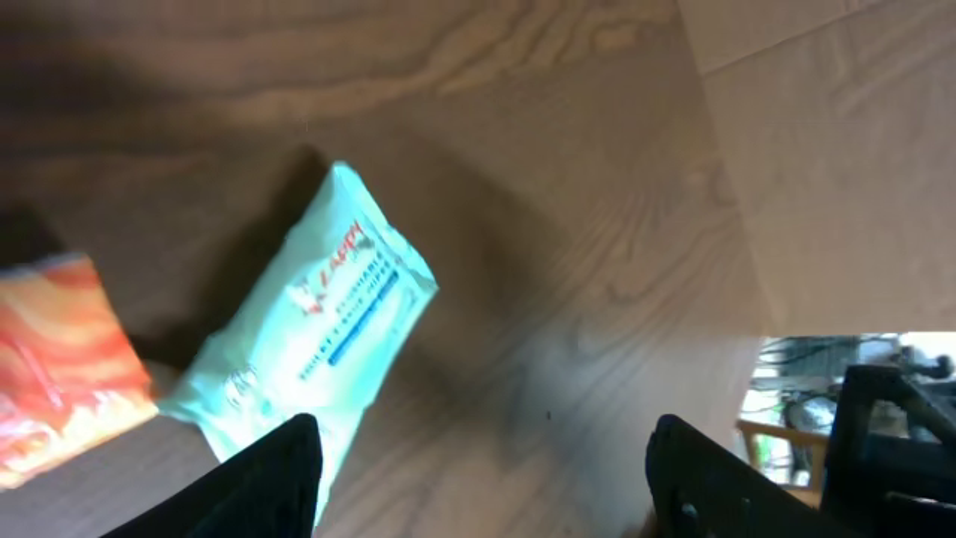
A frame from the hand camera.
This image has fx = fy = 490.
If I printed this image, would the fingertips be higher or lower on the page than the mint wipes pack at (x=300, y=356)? lower
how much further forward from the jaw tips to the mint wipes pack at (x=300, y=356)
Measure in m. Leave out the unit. 0.074
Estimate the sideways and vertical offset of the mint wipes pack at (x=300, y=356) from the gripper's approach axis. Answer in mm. 65 to the left; 34 down
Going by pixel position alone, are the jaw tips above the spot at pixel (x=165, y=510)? yes
